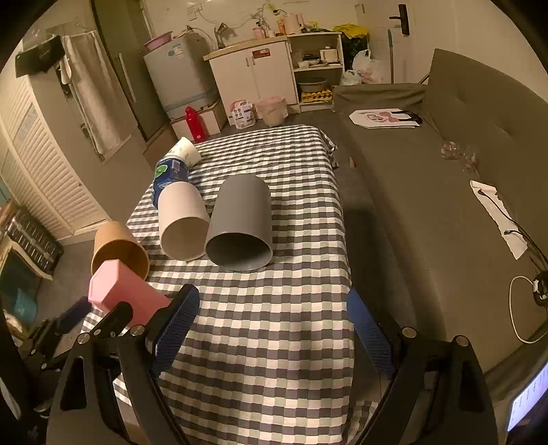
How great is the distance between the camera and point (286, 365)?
0.526ft

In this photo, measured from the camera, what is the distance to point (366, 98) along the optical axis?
0.87 metres

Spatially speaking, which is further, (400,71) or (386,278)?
(400,71)

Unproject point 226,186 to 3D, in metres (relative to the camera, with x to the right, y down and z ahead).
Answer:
(-0.056, -0.051, 0.243)

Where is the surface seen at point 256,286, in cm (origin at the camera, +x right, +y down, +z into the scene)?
(-1.9, 6.1, 22.1)

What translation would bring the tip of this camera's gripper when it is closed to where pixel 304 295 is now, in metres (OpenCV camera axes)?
(0.029, 0.028, 0.071)

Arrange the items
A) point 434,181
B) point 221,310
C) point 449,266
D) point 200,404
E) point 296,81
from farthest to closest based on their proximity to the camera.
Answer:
point 296,81
point 434,181
point 449,266
point 221,310
point 200,404

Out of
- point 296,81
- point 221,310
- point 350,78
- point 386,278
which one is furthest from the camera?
point 296,81

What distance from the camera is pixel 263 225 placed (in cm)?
20.7

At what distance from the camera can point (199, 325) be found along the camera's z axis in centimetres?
20.1

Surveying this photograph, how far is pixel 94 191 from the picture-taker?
0.90 meters

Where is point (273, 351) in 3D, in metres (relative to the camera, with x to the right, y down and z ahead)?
(-0.001, 0.112, 0.171)

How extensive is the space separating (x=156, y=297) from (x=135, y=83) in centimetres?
196.3

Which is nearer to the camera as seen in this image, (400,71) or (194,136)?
(400,71)

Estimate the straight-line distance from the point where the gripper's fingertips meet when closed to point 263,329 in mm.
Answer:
84

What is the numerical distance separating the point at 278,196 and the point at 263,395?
254 mm

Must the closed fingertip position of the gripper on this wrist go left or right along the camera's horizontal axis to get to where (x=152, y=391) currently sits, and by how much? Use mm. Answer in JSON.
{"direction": "left", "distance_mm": 37}

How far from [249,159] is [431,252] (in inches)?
18.14

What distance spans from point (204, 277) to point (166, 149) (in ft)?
6.31

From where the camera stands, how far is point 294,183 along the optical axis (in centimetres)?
31.8

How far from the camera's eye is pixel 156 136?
5.091 ft

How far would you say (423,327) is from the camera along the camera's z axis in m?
0.36

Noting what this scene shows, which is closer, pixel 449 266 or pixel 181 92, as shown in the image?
pixel 449 266

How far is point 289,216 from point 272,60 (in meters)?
1.82

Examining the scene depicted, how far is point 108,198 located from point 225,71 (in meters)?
1.42

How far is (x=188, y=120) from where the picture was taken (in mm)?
1607

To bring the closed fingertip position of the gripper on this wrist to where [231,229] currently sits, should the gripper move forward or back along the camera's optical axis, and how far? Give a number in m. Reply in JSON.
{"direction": "forward", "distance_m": 0.060}
